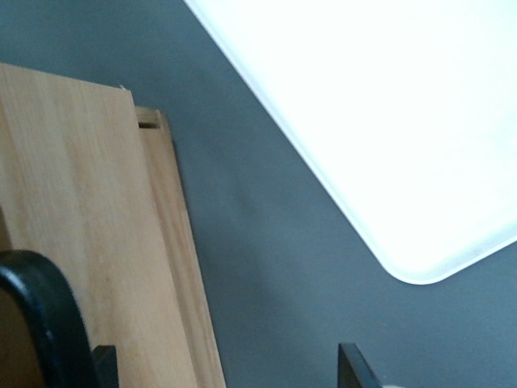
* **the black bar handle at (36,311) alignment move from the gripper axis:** 1.8 inches left and 1.4 inches up
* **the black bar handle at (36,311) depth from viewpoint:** 3.9 inches
